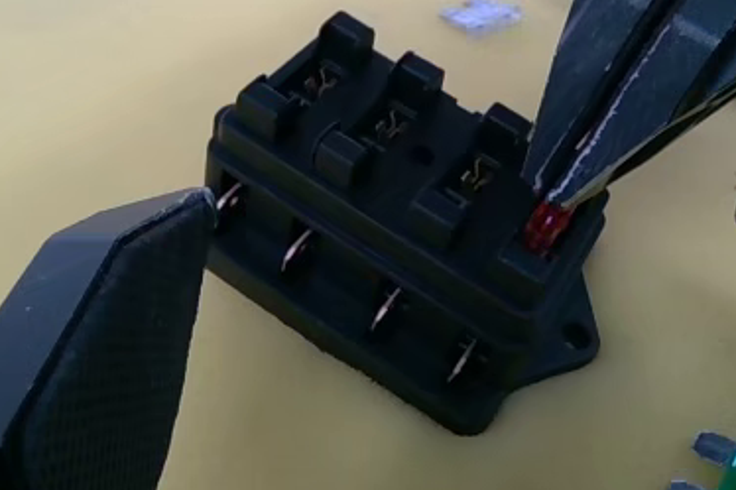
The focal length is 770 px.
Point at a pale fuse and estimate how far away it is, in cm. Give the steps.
Location: (479, 16)
Opposite edges: (441, 15), (520, 15)
Apparent size = 520 − 441 = 79 px
True size ≈ 2.4 cm
Depth = focal length × true size / apparent size = 770 × 2.4 / 79 = 23.4 cm
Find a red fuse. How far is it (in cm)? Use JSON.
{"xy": [544, 225], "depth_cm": 12.0}
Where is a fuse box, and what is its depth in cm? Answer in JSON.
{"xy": [392, 245], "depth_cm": 12.7}
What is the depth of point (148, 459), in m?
0.076
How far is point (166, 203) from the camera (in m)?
0.091
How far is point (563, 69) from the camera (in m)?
0.115
